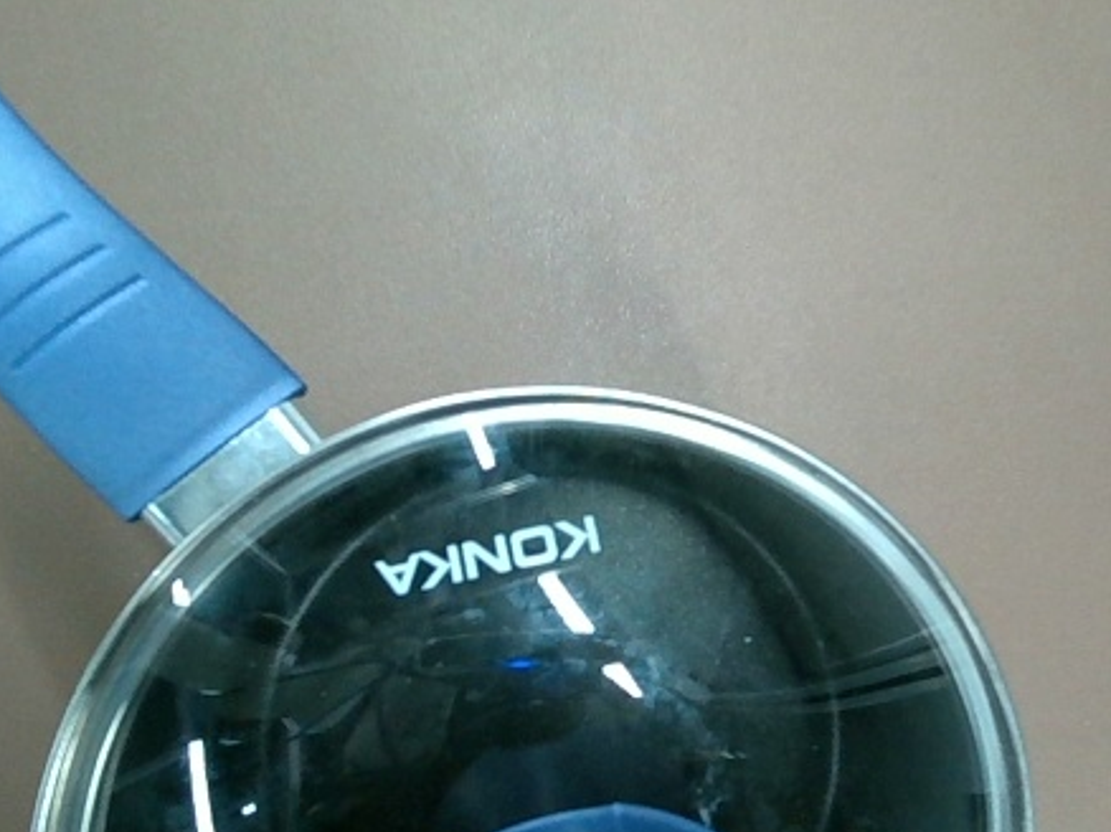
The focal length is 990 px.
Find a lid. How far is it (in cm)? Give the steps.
Pixel: (508, 610)
Edge pixels: (64, 720), (1017, 748)
Span in the image = sqrt((1017 - 64)**2 + (748 - 720)**2) = 953 px
Real span ~ 16.2 cm
Distance from the camera = focal length * real span / span in the image = 990 * 16.2 / 953 = 16.8 cm
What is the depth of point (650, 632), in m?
0.181
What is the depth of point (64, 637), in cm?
23.7
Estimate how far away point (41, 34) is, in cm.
23.4
